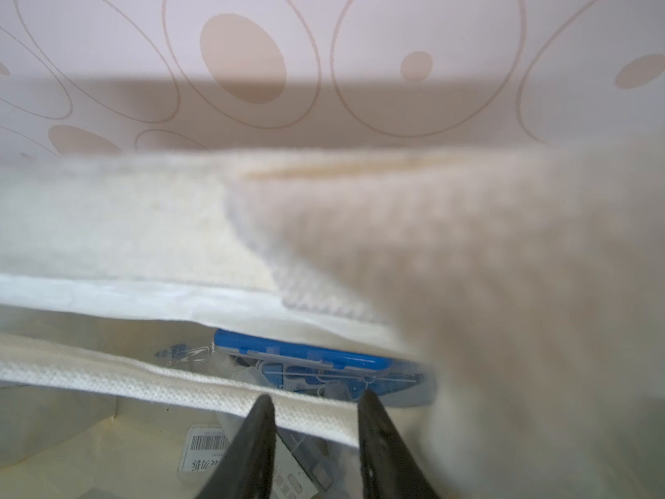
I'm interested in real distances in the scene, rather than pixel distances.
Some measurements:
The vector from the spot at [149, 65] to the spot at [164, 455] has a length of 30.5 centimeters.
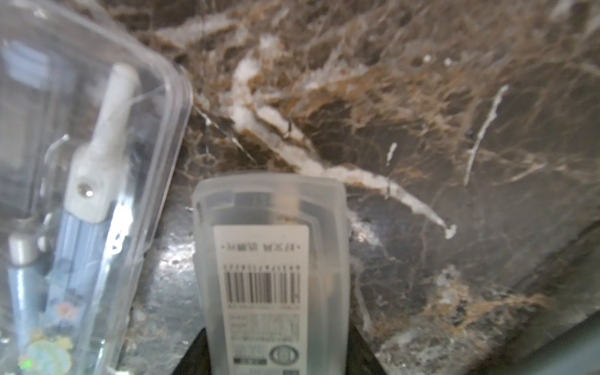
The vector from the spot at [286, 139] to the spot at [409, 63] has a length of 3.9 centimeters.
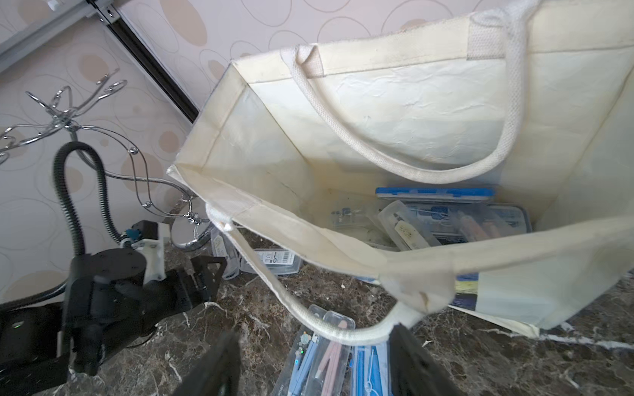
The vector from the spot at [389, 291] to the spot at [476, 63] has a length of 18.3 centimeters.
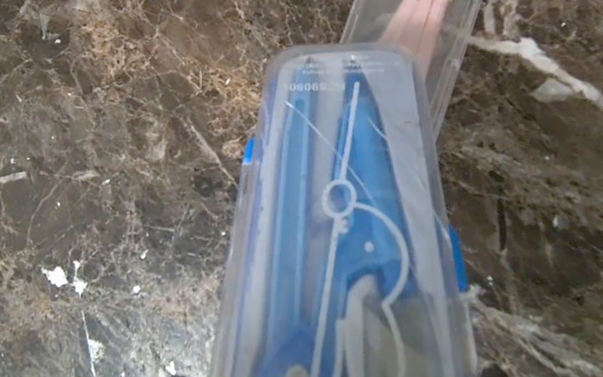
The vector from the spot at [85, 14] to the spot at [459, 140] has a length of 18.7 centimeters.
